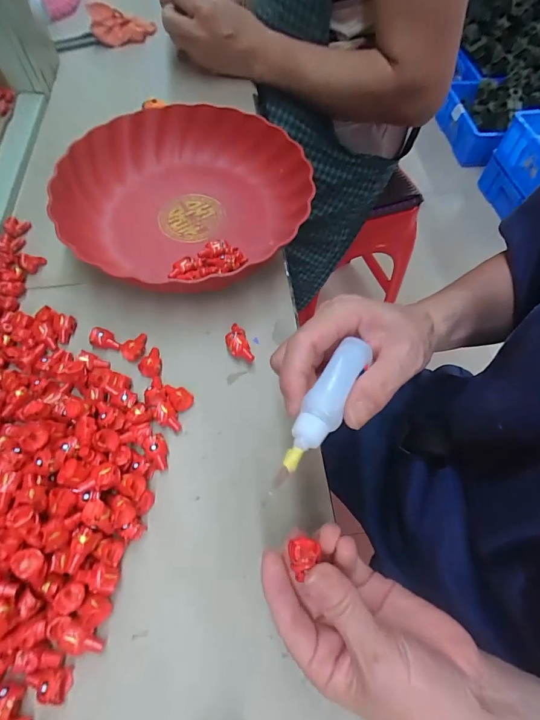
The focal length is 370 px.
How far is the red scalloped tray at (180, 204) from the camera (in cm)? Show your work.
Endpoints: (47, 196), (314, 196)
Physical size ≈ 27.2 cm
Size in pixels = 314 - 47 = 267 px
Distance = focal length * physical size / size in pixels = 370 * 27.2 / 267 = 37.7 cm
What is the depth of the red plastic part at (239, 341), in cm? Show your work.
Endpoints: (233, 323), (249, 364)
Physical size ≈ 3.8 cm
Size in pixels = sqrt((249 - 233)^2 + (364 - 323)^2) = 44 px
Distance = focal length * physical size / size in pixels = 370 * 3.8 / 44 = 32.0 cm
